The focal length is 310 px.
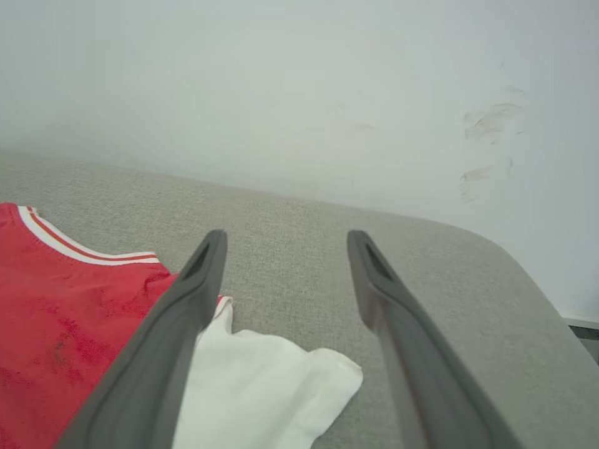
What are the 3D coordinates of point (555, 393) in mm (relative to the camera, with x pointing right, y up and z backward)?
(199, -132, -238)

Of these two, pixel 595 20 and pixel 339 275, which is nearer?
pixel 339 275

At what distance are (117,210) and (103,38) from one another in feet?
1.077

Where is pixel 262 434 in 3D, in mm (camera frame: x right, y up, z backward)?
(-21, -120, -171)

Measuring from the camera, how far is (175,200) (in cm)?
34.3

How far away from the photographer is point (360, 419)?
0.624 feet

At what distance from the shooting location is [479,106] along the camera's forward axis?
48.3 cm

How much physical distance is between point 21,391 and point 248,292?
0.151 meters

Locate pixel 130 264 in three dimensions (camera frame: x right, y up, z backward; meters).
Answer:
(-0.135, -0.032, -0.237)

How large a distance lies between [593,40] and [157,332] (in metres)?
0.646

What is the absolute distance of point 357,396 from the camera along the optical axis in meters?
0.201

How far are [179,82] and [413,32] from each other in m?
0.362

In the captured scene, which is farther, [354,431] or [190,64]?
[190,64]

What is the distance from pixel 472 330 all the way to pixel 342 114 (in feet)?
1.192

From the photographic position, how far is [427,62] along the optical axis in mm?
452

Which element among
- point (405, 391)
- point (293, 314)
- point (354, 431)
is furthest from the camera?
point (293, 314)

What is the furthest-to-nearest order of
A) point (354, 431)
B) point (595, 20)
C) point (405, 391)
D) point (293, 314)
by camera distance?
1. point (595, 20)
2. point (293, 314)
3. point (354, 431)
4. point (405, 391)

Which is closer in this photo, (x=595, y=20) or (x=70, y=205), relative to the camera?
(x=70, y=205)

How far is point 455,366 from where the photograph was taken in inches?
2.52

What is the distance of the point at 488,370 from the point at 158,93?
56.1 cm

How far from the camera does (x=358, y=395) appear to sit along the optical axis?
20.2 centimetres

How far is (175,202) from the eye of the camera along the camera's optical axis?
338 mm

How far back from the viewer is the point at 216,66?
46.4 centimetres
